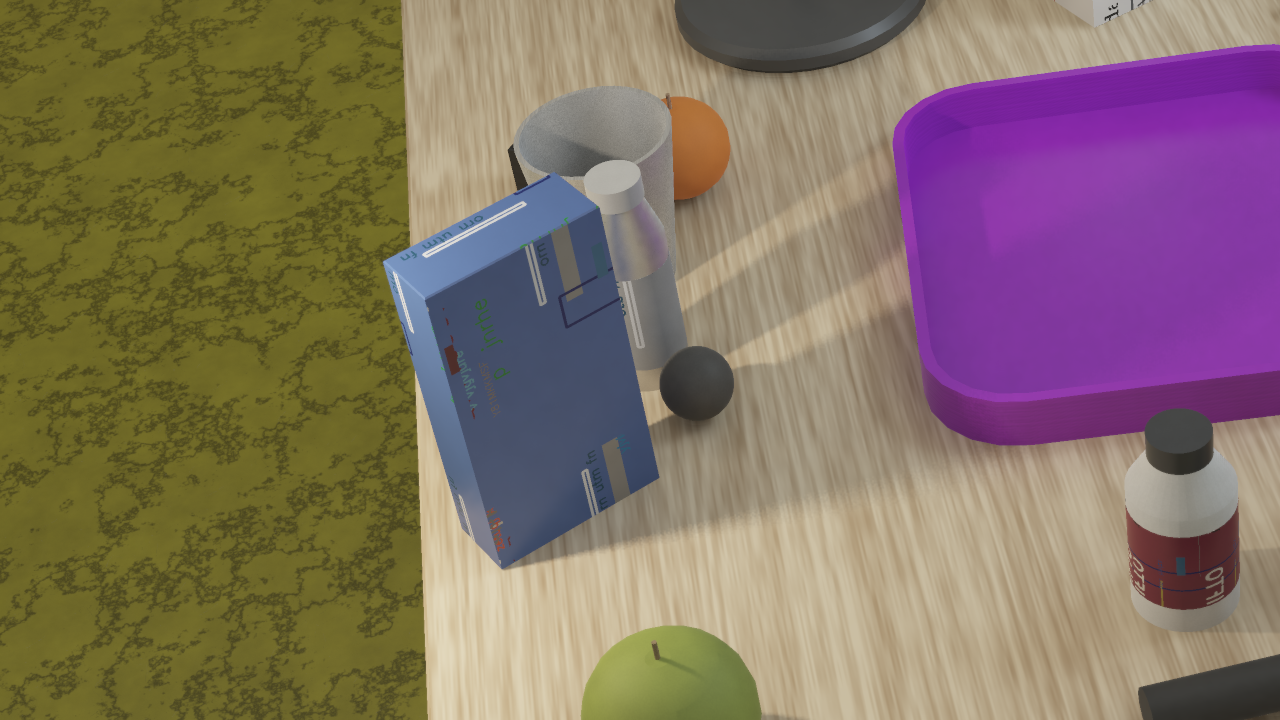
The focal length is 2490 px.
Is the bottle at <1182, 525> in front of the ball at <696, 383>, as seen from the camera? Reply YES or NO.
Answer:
YES
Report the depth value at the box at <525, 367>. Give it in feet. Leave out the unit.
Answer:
4.0
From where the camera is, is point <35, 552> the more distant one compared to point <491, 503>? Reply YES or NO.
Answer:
YES
